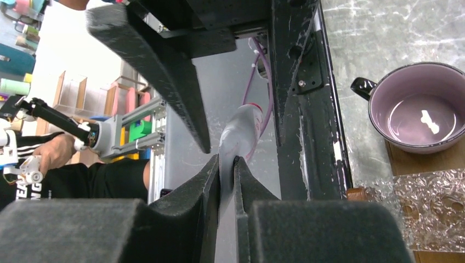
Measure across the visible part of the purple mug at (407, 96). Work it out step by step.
True size ≈ 9.1 cm
Endpoints: (407, 64), (407, 151)
Size in pixels = 151 - 64 = 87 px
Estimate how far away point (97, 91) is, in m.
2.22
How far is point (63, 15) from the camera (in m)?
2.26
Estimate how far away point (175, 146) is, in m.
0.69
